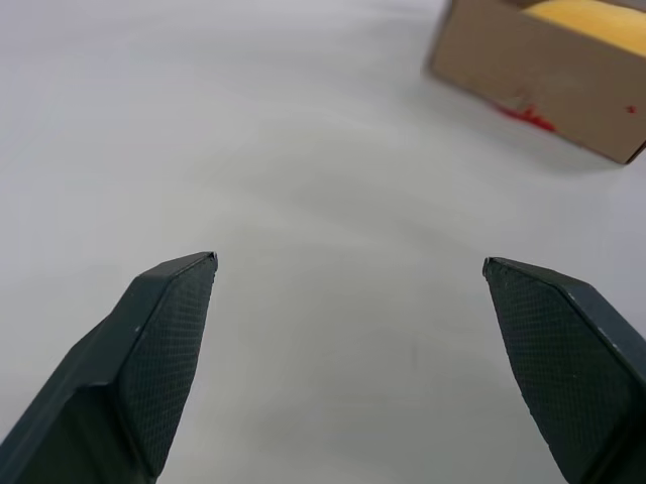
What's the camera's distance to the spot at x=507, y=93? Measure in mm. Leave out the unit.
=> 301
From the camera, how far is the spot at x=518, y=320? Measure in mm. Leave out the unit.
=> 85
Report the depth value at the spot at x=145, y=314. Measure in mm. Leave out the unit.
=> 65
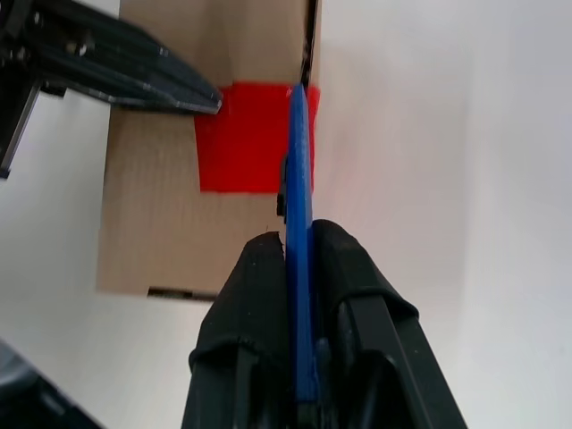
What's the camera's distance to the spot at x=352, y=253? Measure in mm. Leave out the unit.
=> 73
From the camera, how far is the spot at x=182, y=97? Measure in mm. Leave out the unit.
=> 127
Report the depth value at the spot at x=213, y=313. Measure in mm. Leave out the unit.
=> 65
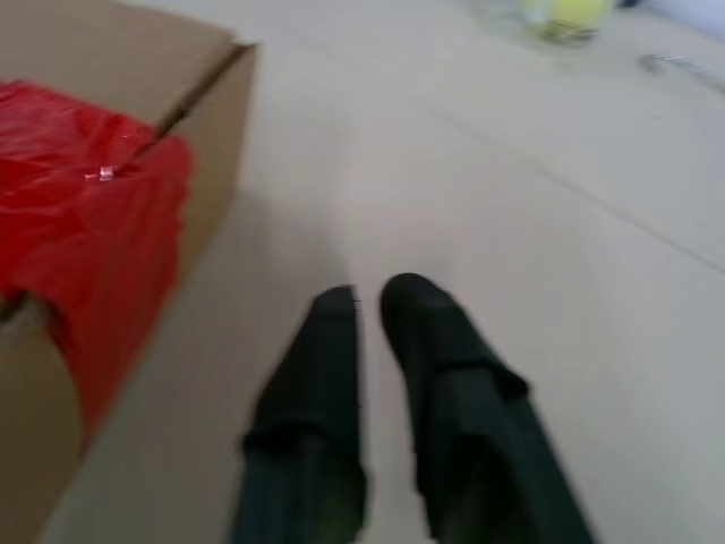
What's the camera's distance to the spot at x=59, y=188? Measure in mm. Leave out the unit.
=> 80
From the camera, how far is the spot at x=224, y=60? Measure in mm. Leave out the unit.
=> 125
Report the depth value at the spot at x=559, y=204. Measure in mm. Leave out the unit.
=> 220
